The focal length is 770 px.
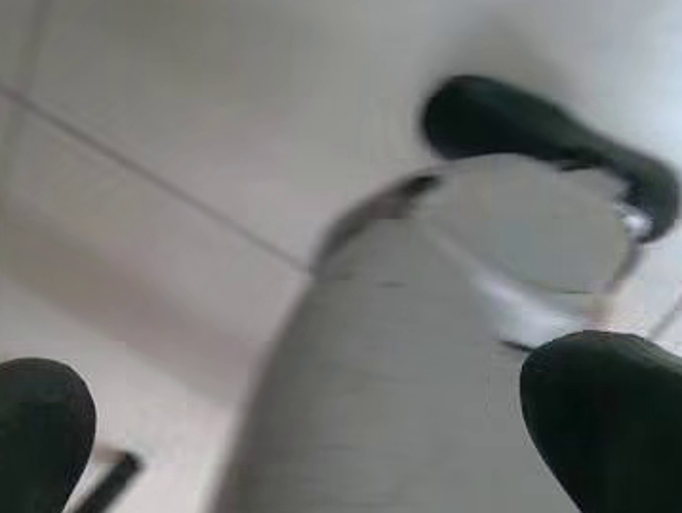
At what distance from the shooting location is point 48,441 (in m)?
0.084

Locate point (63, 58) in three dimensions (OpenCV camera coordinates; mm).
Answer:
(-232, -166, 633)

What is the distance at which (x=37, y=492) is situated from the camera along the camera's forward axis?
80mm

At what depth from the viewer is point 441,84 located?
1.831 feet

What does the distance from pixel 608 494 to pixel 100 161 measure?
628 millimetres

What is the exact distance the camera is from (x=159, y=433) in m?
0.747

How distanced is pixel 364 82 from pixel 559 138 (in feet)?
0.456

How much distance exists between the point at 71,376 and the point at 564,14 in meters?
0.492

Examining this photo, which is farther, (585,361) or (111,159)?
(111,159)

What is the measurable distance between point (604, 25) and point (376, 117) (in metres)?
0.158

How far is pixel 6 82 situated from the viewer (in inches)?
26.28

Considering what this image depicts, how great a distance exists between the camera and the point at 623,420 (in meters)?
0.088

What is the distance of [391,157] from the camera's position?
1.915ft

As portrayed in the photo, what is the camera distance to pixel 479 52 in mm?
545

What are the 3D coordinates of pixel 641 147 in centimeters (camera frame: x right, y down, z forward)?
(19.6, -7.1, 54.4)

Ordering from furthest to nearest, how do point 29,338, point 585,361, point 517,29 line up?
point 29,338 → point 517,29 → point 585,361

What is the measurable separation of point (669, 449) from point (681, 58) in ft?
1.631

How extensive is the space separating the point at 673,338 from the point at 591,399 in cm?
52.8

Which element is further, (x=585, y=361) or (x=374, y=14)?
(x=374, y=14)

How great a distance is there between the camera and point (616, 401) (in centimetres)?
9.0

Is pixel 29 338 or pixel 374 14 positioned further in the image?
pixel 29 338

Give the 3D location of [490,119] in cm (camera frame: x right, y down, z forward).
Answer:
(9.9, -9.3, 54.7)

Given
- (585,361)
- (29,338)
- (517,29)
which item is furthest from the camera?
(29,338)
